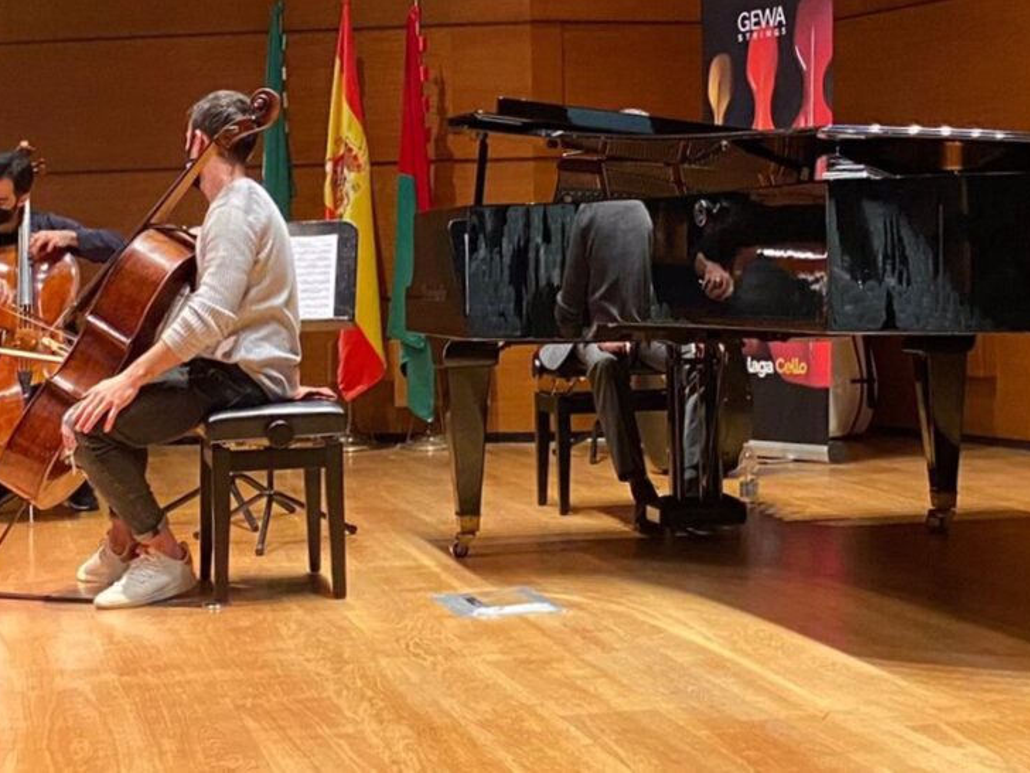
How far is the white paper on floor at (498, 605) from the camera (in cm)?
370.7
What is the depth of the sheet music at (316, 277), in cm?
465.6
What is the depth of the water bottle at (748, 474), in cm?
535.5
